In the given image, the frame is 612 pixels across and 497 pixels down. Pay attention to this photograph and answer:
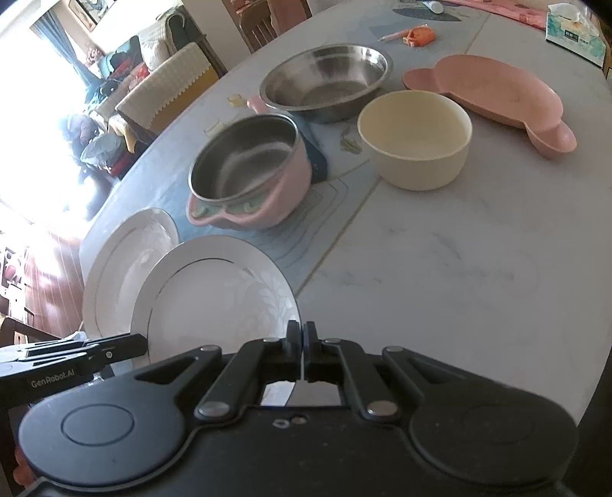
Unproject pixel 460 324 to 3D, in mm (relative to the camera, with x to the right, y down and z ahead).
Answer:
(132, 52, 205)

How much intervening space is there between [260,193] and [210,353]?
7.16 inches

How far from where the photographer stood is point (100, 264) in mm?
359

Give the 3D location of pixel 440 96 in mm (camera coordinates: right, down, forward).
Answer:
(147, -172, 236)

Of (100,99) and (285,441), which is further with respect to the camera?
(100,99)

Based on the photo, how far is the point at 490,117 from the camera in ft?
0.824

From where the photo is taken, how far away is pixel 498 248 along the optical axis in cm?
21.6

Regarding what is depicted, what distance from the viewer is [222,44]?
170.1 centimetres

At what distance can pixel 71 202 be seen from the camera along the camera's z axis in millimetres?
2448

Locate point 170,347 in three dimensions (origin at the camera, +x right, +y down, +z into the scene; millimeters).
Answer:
(-96, 64, 188)

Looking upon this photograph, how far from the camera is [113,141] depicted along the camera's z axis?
1.908 metres

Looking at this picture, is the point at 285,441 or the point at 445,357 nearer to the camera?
the point at 285,441

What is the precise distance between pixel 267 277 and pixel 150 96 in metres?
1.979

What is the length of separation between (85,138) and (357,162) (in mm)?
3612

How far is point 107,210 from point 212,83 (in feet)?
5.842

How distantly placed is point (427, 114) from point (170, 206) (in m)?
0.369

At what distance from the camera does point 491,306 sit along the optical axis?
0.199m

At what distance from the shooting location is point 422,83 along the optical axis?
1.007 ft

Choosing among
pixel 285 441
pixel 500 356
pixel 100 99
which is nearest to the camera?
pixel 285 441

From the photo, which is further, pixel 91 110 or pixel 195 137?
pixel 91 110

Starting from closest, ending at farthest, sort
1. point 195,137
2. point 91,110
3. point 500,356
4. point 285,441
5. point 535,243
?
point 285,441 < point 500,356 < point 535,243 < point 195,137 < point 91,110

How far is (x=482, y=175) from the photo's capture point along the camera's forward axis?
25.0 cm

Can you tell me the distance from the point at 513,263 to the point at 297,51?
579 mm
